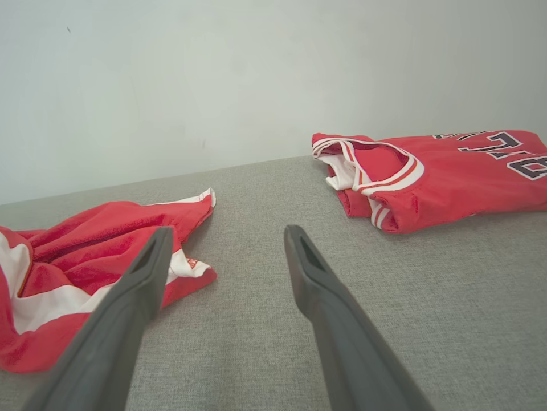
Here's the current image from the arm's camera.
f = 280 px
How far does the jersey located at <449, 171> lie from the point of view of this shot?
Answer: 10.6 in
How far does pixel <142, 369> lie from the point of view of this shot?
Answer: 6.2 in
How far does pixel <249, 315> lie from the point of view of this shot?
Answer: 7.3 in
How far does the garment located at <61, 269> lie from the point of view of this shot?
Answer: 7.9 in
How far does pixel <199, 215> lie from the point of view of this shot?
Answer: 10.0 in
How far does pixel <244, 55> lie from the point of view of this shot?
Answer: 19.7 in
